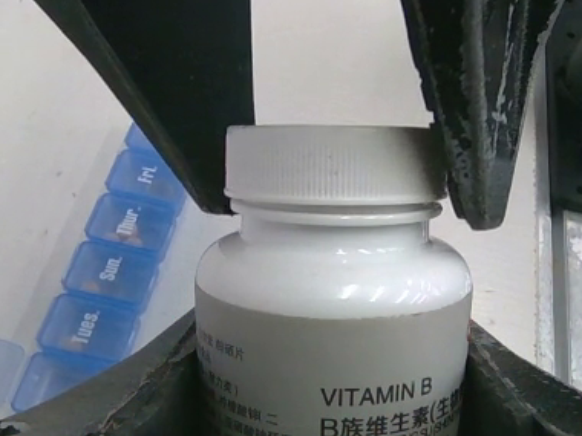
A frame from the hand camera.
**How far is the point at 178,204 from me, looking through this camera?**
31.1 centimetres

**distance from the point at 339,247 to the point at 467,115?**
2.7 centimetres

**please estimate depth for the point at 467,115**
8.5 centimetres

